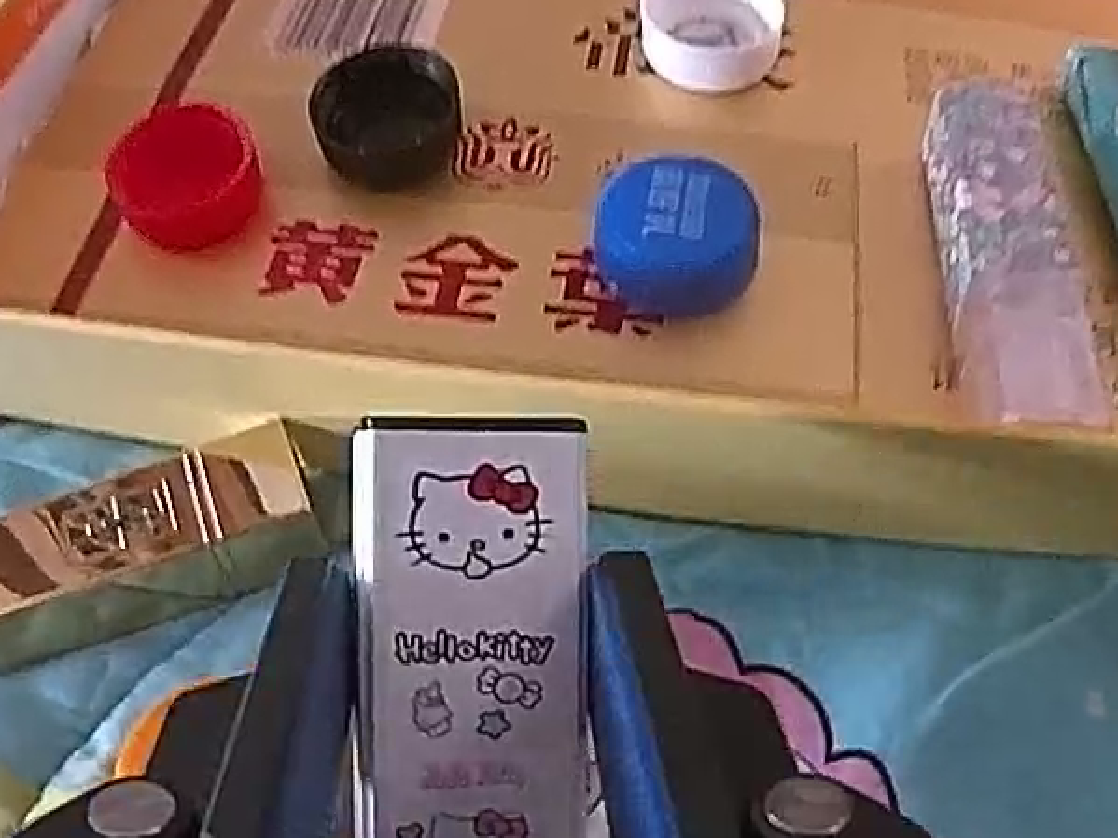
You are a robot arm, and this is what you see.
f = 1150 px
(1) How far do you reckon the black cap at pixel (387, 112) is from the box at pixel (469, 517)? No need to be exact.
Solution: 13 centimetres
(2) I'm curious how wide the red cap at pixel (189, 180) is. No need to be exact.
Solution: 3 centimetres
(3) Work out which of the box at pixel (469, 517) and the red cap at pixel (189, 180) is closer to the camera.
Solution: the box
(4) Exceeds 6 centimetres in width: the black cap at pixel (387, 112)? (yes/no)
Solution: no
